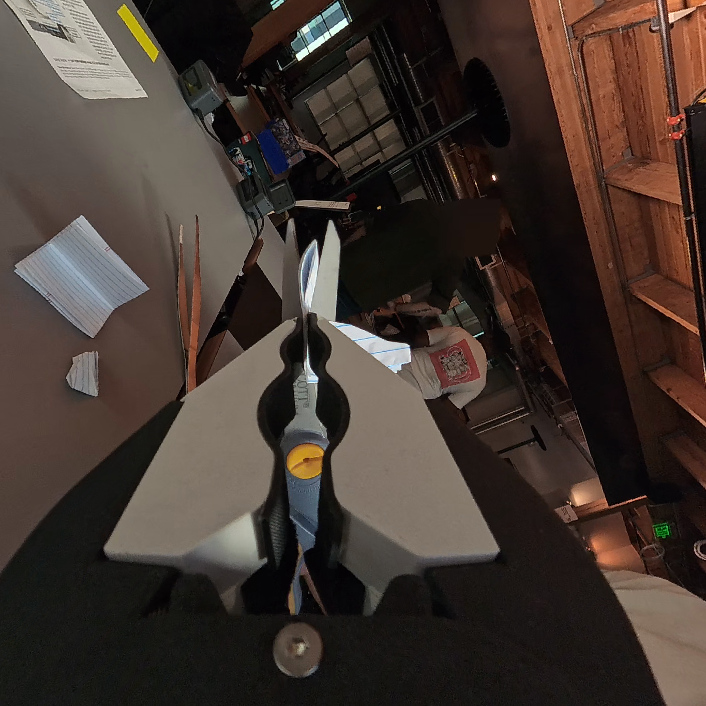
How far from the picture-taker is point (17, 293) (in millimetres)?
242

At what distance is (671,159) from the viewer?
12.080 feet

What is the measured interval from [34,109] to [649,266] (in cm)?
551.2

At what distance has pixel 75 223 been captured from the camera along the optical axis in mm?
267

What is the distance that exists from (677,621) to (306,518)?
1.318 feet

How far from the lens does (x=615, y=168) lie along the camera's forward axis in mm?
4152

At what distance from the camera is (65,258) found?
285 millimetres

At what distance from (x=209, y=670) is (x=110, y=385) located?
0.937 feet

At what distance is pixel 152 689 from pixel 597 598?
0.059 metres

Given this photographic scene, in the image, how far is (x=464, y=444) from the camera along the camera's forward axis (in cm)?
8.7

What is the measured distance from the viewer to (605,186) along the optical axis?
426.3 cm

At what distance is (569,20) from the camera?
3.583 meters

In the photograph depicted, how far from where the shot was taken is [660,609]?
16.08 inches

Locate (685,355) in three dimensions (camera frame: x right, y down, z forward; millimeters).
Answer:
(3507, 50, 4926)

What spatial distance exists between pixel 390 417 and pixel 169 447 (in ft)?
0.153

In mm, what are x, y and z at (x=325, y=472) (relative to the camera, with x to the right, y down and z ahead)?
(-6, 23, 77)

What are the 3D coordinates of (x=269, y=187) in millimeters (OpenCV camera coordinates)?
(-180, -332, 836)

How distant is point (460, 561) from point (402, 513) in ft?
0.037
